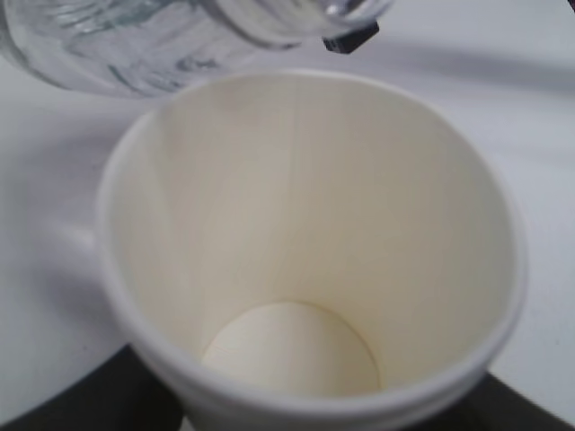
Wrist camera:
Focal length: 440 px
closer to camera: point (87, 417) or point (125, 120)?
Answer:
point (87, 417)
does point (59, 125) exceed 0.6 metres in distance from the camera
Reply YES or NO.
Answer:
NO
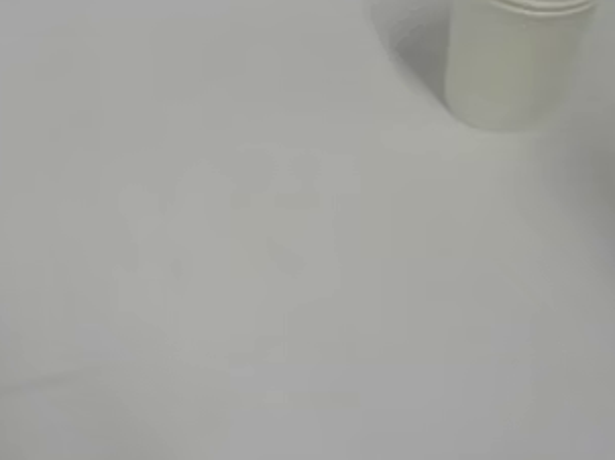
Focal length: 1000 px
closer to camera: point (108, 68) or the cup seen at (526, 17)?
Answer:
the cup seen at (526, 17)
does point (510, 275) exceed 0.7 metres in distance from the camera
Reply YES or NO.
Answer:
NO
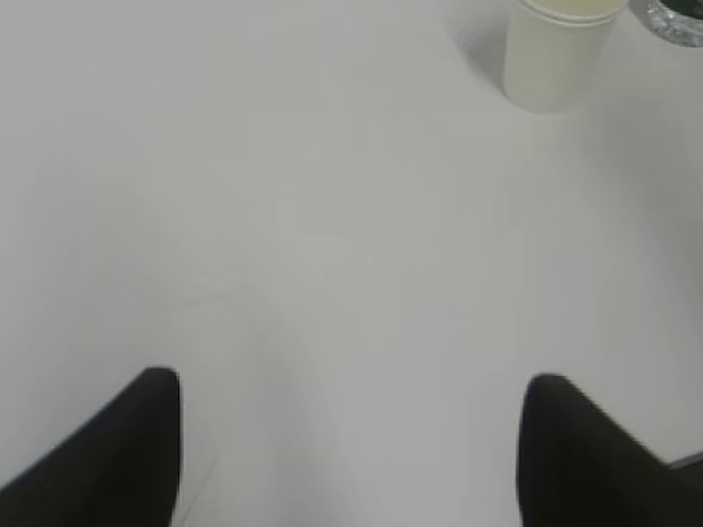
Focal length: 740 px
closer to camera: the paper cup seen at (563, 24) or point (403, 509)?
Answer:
point (403, 509)
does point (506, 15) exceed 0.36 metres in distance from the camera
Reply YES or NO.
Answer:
YES
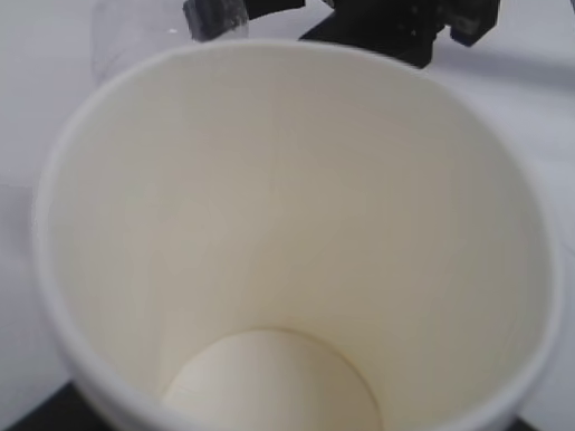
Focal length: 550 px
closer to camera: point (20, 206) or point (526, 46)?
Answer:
point (20, 206)
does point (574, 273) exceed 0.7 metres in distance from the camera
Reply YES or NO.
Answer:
NO
